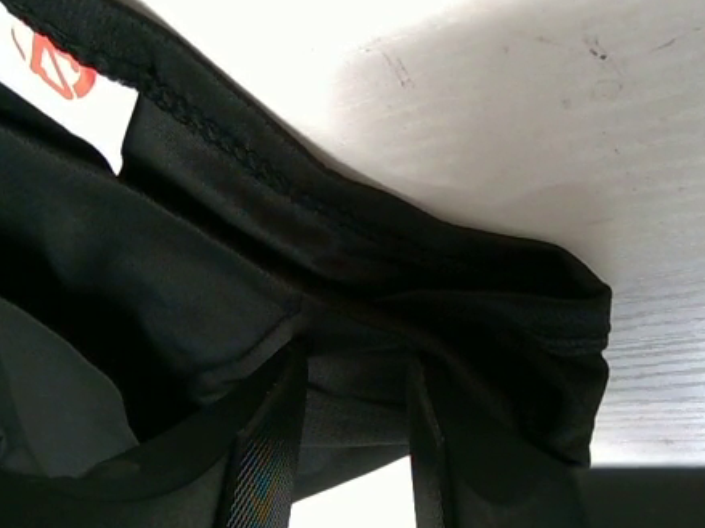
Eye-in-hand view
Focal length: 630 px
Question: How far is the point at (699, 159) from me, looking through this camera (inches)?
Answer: 3.5 in from the camera.

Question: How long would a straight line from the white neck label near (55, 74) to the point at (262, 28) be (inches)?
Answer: Looks like 1.8 in.

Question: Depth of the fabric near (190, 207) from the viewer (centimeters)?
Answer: 13.0 cm, roughly.

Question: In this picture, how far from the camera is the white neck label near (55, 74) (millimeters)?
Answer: Roughly 117 mm from the viewpoint.

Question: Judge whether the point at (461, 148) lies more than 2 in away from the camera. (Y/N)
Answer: Y

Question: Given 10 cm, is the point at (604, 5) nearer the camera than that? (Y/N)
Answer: Y

